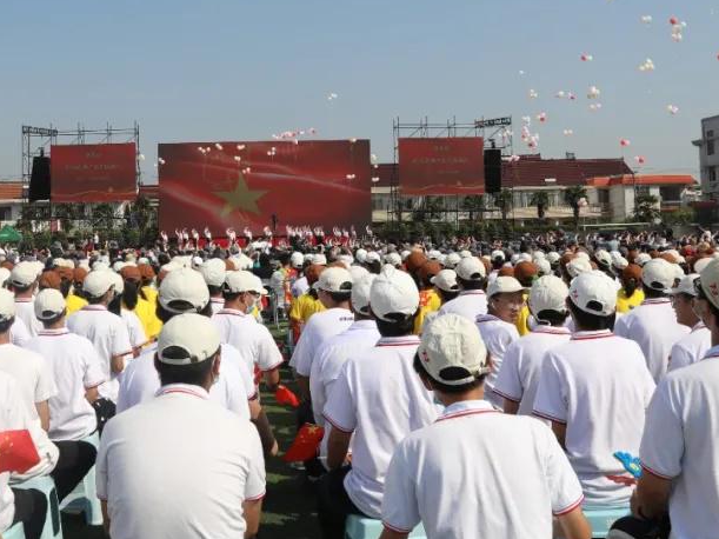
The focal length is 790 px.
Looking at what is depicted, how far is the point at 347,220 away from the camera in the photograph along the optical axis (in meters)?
32.0

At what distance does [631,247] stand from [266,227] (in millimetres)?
17198

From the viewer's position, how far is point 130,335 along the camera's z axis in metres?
5.76

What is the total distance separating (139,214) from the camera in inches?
1531

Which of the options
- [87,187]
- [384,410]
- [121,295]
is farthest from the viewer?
[87,187]

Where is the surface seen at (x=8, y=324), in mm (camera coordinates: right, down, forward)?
(-1815, 291, 3916)

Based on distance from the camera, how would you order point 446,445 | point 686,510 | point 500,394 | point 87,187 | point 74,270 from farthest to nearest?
point 87,187 → point 74,270 → point 500,394 → point 686,510 → point 446,445

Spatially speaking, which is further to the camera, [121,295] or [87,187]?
[87,187]

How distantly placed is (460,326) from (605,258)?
8325 mm

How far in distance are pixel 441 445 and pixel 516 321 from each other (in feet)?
12.1

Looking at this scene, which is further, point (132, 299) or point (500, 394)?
point (132, 299)

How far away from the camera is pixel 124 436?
2330 mm

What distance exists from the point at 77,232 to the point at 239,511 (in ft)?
116

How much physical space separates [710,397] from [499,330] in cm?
254

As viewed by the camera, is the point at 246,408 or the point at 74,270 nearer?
the point at 246,408

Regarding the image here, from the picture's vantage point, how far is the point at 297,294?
9759 mm

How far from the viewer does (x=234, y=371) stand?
363 centimetres

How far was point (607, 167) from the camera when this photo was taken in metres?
65.8

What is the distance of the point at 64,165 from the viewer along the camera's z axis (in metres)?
30.4

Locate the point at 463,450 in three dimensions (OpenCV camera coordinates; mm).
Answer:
(259, 462, 2123)

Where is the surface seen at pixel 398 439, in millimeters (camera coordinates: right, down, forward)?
(150, 696, 3354)

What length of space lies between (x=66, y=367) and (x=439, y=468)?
303cm

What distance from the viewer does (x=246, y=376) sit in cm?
406
